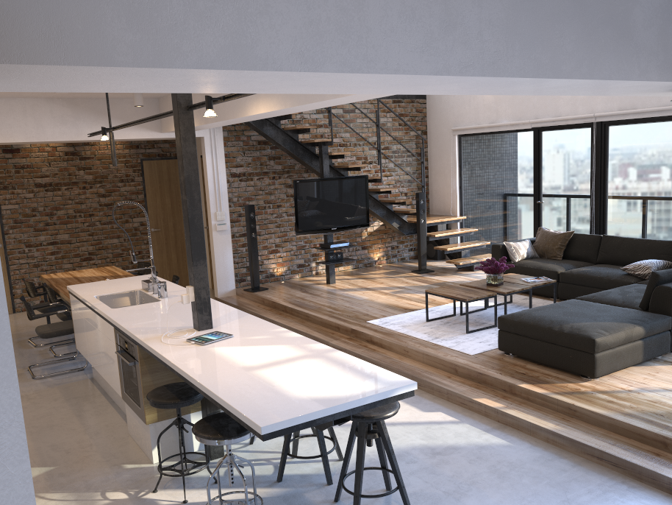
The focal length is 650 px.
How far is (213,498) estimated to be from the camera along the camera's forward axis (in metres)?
3.57

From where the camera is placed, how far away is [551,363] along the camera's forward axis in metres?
5.21

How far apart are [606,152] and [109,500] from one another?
7041 millimetres

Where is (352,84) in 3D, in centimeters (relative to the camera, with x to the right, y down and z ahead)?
(6, -65, 255)

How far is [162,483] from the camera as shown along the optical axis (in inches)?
162

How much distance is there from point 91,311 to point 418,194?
5.52 metres

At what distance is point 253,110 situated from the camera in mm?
6260

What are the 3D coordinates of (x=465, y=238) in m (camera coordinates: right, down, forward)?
(2.12, -0.23, 10.64)

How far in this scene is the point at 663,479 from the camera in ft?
12.0

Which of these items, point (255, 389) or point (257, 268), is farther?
point (257, 268)

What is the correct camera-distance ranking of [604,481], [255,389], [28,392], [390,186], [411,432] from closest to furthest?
[255,389] → [604,481] → [411,432] → [28,392] → [390,186]

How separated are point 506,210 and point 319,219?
2923mm

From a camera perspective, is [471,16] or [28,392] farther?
[28,392]

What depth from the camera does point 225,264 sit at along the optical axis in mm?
9319

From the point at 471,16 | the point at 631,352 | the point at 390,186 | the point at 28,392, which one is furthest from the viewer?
the point at 390,186

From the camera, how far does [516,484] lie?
3.84 m

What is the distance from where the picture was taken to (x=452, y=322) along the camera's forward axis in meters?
6.83

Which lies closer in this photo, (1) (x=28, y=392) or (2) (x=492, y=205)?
(1) (x=28, y=392)

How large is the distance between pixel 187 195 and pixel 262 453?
183 cm

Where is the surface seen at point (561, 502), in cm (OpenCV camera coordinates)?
(127, 141, 362)

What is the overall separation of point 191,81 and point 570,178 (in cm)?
754

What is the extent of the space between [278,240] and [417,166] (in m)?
2.35

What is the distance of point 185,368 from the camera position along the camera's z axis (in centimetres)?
349
